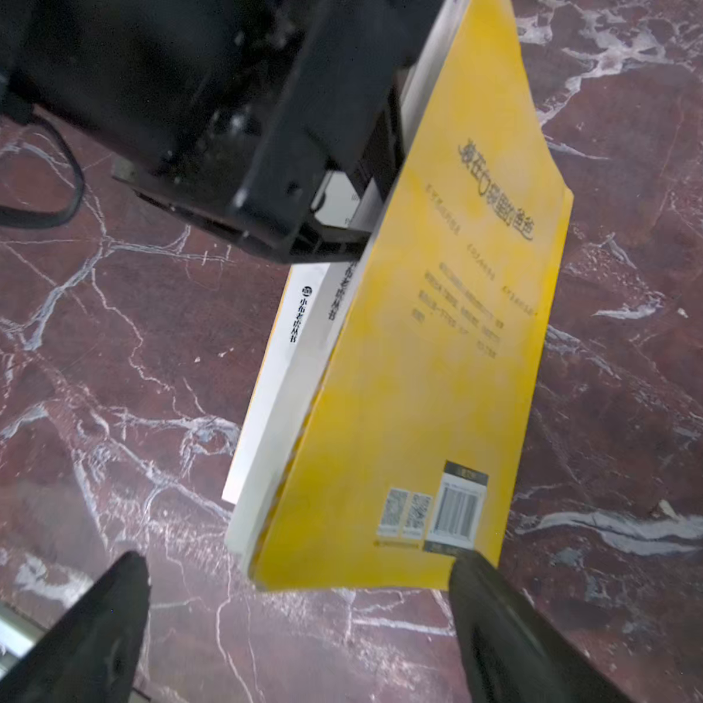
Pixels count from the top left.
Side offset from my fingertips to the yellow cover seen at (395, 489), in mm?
Lining my fingers up with the yellow cover takes a sideways move of 36mm to the right.
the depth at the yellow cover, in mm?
From the viewpoint of this photo, the yellow cover is 150mm away.
